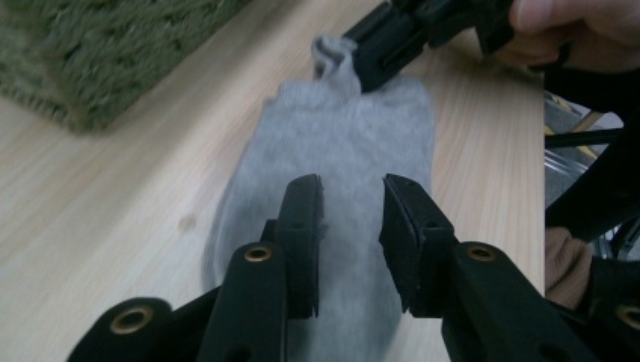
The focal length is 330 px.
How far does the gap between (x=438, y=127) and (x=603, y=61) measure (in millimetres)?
98

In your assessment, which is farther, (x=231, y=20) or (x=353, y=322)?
(x=231, y=20)

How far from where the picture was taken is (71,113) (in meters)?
0.116

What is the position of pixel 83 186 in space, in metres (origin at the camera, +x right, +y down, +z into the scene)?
(-0.086, 0.002, 0.118)

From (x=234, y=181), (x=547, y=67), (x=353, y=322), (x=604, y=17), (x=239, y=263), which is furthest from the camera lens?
(x=547, y=67)

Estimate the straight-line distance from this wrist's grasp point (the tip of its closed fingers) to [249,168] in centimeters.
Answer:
3.8

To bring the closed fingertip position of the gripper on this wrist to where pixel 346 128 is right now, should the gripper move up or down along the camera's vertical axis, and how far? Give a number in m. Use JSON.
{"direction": "up", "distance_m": 0.030}

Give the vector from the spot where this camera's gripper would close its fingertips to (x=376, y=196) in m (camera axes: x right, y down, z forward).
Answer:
(0.012, 0.000, 0.014)

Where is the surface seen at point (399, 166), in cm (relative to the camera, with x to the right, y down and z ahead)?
(3.6, -0.6, 14.5)

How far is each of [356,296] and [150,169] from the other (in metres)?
0.092

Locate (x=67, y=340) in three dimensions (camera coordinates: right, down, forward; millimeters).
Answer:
(-74, 47, 95)

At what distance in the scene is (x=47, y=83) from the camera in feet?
0.348

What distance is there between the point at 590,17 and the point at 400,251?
6.13 inches

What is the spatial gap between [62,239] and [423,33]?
0.544 ft

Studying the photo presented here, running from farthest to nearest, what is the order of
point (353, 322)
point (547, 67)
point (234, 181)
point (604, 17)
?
1. point (547, 67)
2. point (604, 17)
3. point (234, 181)
4. point (353, 322)

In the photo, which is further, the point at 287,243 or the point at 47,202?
the point at 47,202

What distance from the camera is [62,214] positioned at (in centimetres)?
11.2

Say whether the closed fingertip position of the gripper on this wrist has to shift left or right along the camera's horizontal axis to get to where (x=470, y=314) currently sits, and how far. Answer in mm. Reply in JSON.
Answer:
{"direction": "right", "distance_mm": 17}

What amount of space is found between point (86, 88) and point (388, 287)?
0.123 metres

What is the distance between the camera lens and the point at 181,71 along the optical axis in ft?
0.511

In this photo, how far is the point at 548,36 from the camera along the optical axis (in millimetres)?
175

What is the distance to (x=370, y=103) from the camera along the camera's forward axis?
16.3cm

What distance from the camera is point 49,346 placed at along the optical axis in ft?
0.308

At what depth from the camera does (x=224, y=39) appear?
17.4 cm

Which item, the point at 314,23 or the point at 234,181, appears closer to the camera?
the point at 234,181

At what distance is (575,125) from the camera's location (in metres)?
1.274
